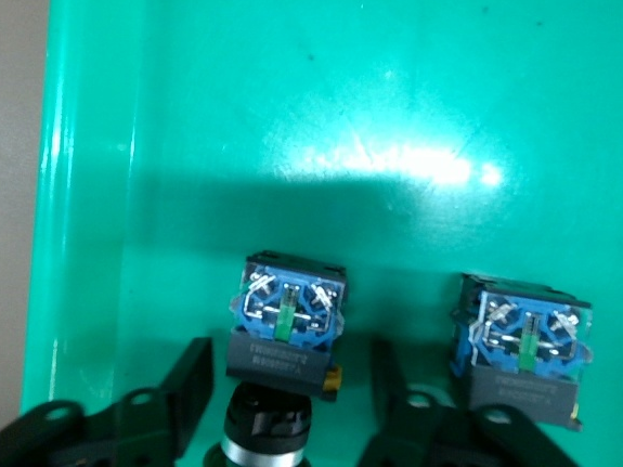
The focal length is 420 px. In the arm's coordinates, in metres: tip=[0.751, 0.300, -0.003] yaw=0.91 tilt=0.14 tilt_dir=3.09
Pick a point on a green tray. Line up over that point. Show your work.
Green tray: pixel (414, 117)
Spot straight below the gripper: (294, 361)
Error right in the image ~ 0.047 m
Error up in the image ~ 0.092 m
Image right, in the arm's axes = (cos(yaw), sin(yaw)) = (cos(0.91), sin(0.91)) = (0.614, 0.790)
Image up, in the arm's axes = (-sin(yaw), cos(yaw)) = (-0.790, 0.614)
Move = error right * image right + error up * image up = 0.047 * (0.614, 0.790) + 0.092 * (-0.790, 0.614) = (-0.044, 0.094) m
Target = tip + move = (0.751, 0.300) + (-0.044, 0.094) = (0.707, 0.394) m
Length of the move = sqrt((-0.044)**2 + 0.094**2) = 0.104 m
Lined up before moving (within 0.02 m)? 0.104 >= 0.02, so no
